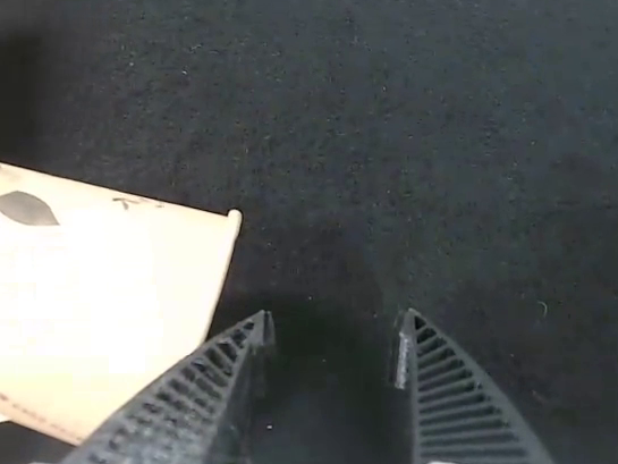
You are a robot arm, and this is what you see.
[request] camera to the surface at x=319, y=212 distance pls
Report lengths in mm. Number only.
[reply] 188
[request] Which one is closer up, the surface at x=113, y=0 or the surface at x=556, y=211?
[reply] surface at x=556, y=211
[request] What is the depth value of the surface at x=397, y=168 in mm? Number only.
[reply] 194
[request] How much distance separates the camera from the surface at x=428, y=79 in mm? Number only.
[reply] 208
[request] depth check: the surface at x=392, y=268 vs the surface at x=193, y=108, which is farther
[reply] surface at x=193, y=108
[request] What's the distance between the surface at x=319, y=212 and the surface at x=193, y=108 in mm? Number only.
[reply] 70
